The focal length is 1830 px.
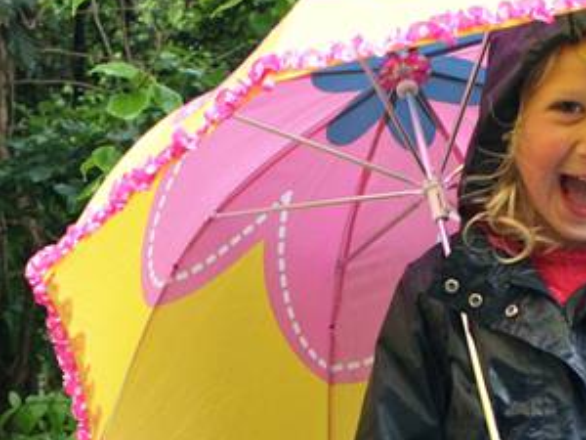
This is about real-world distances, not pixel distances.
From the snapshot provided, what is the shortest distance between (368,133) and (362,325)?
0.38m

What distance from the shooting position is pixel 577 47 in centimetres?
277

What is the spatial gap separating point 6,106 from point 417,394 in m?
4.00

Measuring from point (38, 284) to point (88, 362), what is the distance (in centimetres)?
18

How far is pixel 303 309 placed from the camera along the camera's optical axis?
3426 mm

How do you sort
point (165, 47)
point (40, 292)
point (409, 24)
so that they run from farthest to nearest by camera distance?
1. point (165, 47)
2. point (40, 292)
3. point (409, 24)

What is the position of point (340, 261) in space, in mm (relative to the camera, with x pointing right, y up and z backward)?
(90, -77, -3430)

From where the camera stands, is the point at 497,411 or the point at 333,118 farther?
the point at 333,118

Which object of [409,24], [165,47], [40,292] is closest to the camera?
[409,24]

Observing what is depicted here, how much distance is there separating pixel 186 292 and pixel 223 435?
33cm

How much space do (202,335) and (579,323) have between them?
33.7 inches

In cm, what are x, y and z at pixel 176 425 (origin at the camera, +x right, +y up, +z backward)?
(-21, -38, -336)

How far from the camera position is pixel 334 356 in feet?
11.3

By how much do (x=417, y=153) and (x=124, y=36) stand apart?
9.69 ft

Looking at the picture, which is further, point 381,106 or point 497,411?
point 381,106

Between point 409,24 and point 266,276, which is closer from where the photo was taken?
point 409,24

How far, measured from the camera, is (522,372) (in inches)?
107

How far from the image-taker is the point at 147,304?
324cm

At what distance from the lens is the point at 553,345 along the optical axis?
2.69 m

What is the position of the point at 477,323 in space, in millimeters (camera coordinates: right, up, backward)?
(280, -157, -2778)

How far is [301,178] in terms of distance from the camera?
3342mm

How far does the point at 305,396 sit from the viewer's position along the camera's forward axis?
11.3 ft

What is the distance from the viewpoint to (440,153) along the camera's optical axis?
11.0 feet
